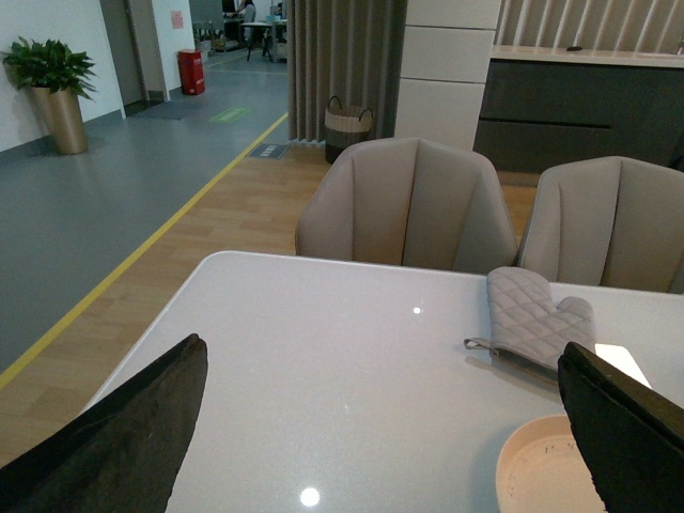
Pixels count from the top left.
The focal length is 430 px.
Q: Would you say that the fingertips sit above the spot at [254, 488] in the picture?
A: Yes.
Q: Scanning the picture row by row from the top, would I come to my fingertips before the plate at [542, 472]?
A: Yes.
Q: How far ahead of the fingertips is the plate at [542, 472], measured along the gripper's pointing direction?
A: 0.196m or so.
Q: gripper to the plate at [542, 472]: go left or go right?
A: Right, judging by the image.
